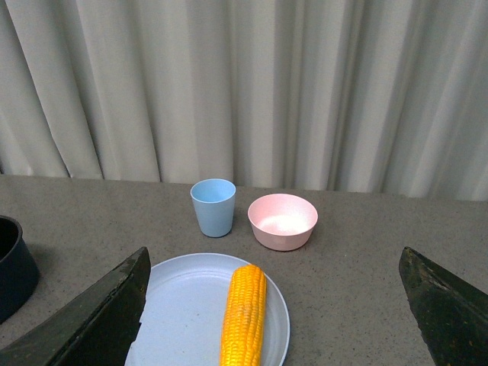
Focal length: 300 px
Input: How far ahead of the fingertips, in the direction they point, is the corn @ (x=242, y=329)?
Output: It's 0.131 m.
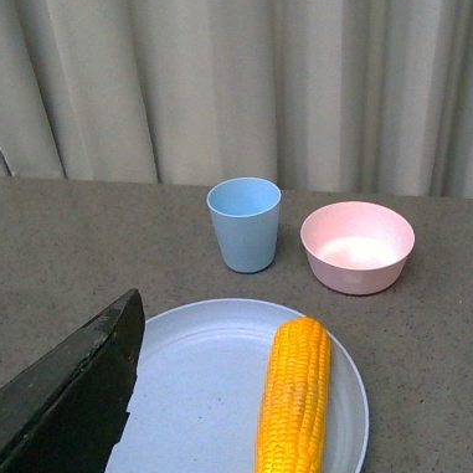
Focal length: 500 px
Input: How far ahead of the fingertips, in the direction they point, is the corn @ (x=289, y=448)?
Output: It's 0.114 m.
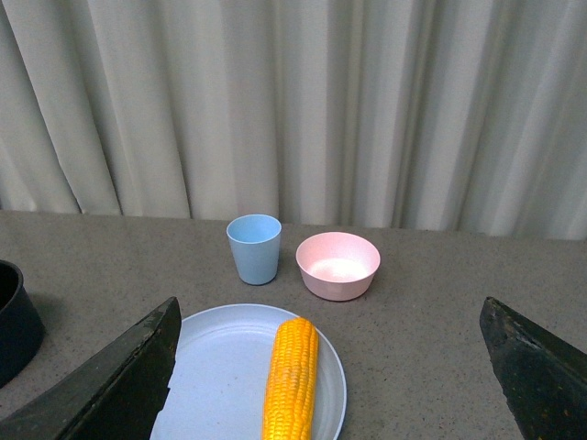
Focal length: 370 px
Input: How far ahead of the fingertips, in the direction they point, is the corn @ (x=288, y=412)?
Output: It's 0.117 m.
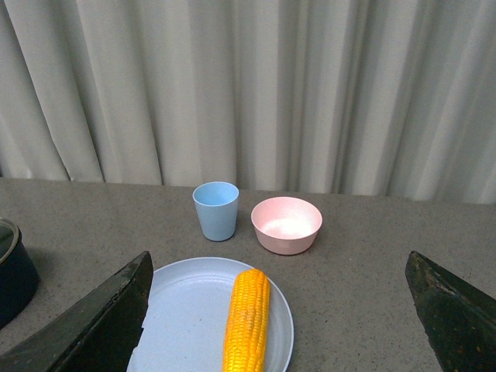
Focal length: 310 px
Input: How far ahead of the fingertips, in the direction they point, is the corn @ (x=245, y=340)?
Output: It's 0.126 m.
